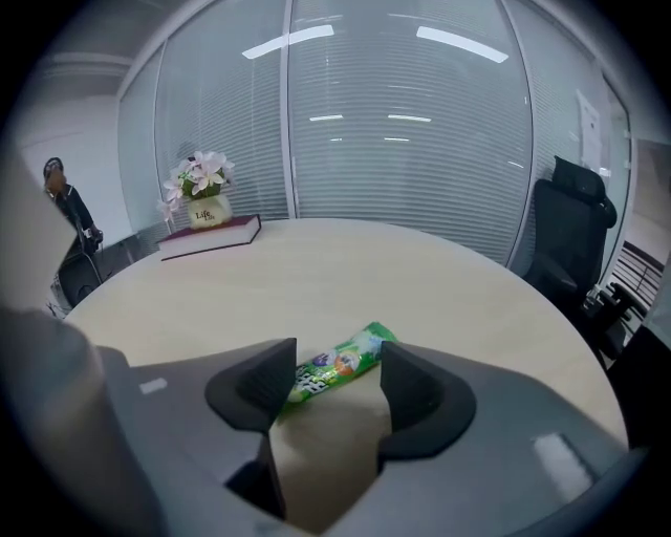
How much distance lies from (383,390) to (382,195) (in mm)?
596

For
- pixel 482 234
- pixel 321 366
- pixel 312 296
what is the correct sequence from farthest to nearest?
pixel 482 234 → pixel 312 296 → pixel 321 366

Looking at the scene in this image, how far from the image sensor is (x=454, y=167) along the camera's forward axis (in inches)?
17.70

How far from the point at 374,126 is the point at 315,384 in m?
0.677

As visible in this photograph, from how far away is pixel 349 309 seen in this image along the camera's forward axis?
15.2cm

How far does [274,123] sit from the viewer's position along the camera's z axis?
0.474 meters

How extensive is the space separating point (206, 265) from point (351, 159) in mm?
551

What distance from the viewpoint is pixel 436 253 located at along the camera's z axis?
0.265m

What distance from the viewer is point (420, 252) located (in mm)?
272

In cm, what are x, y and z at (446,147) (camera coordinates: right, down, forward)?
(38.1, -42.3, 42.4)

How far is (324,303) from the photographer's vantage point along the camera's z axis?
16.1 cm

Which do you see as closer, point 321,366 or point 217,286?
point 321,366

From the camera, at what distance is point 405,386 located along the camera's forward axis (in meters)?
0.061

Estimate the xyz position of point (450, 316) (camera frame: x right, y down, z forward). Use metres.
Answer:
(0.110, 0.050, 0.134)

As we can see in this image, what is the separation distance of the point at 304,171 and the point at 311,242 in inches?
15.57

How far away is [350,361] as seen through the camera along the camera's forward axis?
0.310ft

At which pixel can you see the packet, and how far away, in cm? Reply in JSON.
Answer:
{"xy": [345, 364], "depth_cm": 9.3}

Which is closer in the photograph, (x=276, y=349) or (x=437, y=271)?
(x=276, y=349)
